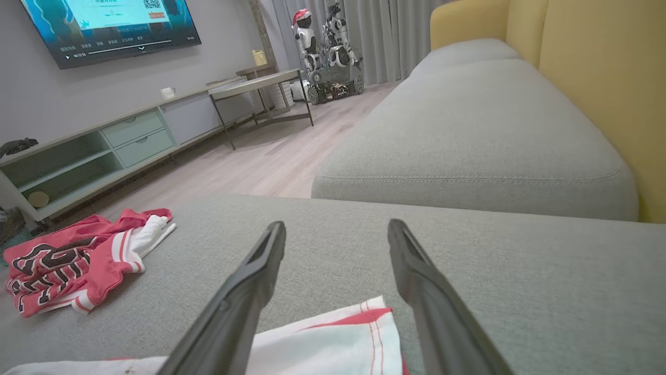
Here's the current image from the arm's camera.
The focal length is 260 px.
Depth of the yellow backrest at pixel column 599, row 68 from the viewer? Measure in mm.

518mm from the camera.

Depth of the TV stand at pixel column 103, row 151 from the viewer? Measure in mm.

1653mm from the camera.

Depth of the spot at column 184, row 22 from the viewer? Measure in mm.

2301mm from the camera.

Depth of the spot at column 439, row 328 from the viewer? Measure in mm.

66mm from the camera.

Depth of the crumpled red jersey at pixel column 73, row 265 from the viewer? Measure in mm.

318mm from the camera.

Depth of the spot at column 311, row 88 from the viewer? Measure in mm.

3157mm from the camera.

